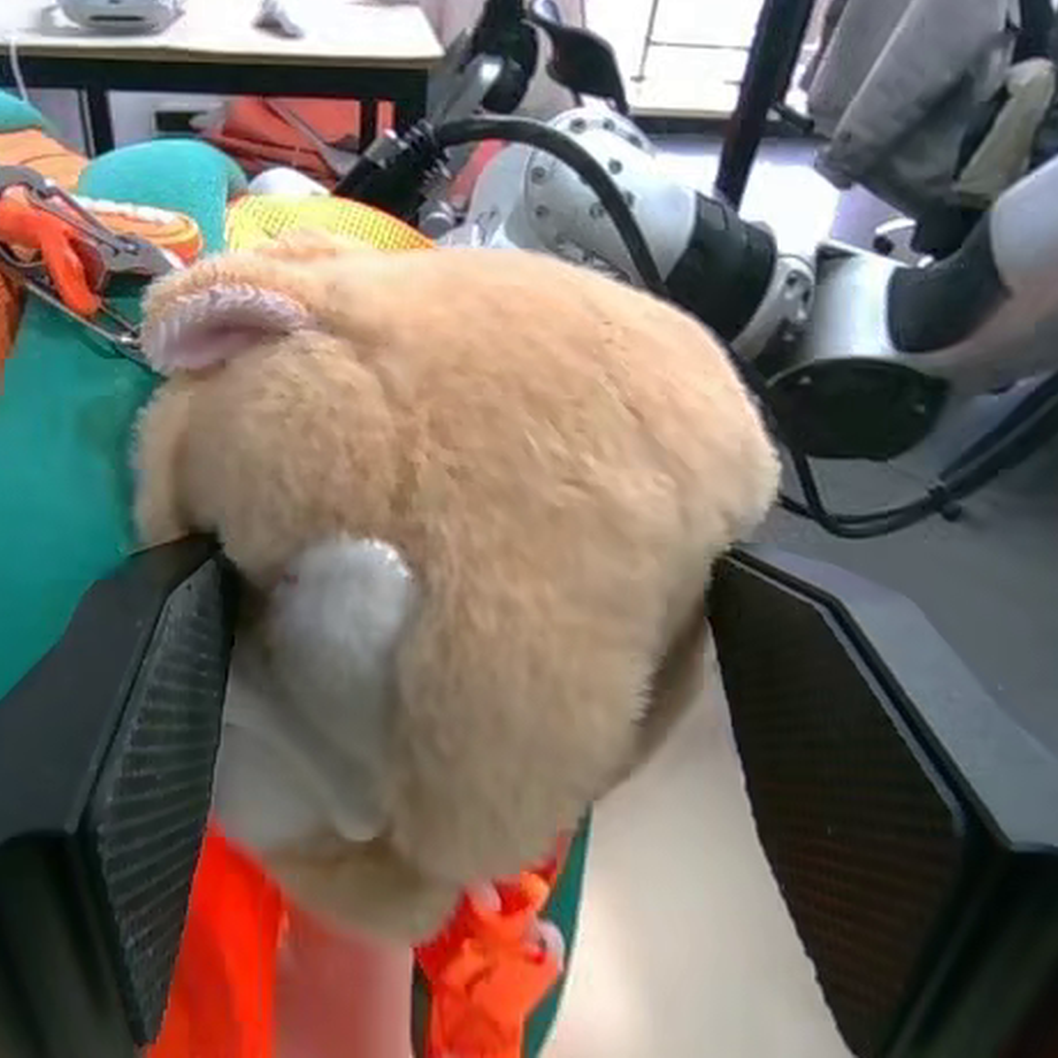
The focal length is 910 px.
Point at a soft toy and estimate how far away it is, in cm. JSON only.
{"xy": [456, 553], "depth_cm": 8.7}
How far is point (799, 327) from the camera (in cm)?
34.5
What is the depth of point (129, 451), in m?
0.11
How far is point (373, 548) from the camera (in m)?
0.09
